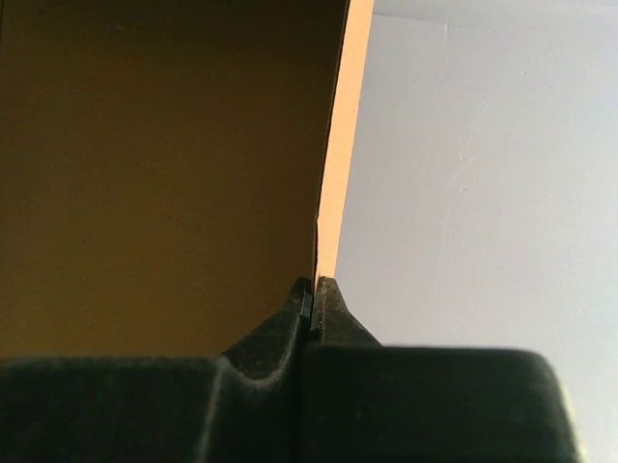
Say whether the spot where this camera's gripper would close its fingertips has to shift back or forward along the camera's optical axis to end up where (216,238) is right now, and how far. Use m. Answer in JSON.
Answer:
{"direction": "forward", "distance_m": 0.044}

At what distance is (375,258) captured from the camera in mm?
593

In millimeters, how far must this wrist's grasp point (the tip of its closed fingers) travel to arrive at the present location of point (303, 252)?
41

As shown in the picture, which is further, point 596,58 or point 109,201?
point 596,58

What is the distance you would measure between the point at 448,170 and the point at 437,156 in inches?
0.92

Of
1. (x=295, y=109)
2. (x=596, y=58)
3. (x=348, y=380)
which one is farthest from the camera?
(x=596, y=58)

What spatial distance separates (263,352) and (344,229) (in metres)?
0.519

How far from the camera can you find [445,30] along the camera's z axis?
0.531 metres

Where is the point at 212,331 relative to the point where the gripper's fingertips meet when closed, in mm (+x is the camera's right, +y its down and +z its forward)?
(-46, 27, 48)

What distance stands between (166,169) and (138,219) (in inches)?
1.07

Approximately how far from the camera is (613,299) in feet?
1.790

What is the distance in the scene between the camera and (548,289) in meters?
0.558

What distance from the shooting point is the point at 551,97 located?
0.522 metres

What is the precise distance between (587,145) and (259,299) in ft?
1.740

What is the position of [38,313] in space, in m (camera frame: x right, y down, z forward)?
(-0.132, 0.040, 0.212)

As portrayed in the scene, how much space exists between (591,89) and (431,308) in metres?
0.357

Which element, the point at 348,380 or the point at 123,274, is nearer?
the point at 348,380

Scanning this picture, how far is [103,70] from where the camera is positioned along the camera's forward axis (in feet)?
0.650

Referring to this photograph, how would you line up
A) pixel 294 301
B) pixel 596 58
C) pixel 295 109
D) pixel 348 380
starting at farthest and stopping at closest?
pixel 596 58 > pixel 295 109 > pixel 294 301 > pixel 348 380

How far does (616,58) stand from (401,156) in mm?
296

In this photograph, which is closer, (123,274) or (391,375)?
(391,375)

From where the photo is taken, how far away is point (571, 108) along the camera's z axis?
1.707 ft

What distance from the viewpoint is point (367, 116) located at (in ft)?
1.850

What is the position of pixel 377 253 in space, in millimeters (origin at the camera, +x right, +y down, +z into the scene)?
(98, 31, 591)

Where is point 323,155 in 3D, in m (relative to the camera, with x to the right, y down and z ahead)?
(0.006, -0.033, 0.186)

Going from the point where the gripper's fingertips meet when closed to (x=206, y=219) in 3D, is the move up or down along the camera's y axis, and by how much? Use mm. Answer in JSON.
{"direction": "up", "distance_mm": 25}

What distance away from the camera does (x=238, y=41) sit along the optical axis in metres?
0.187
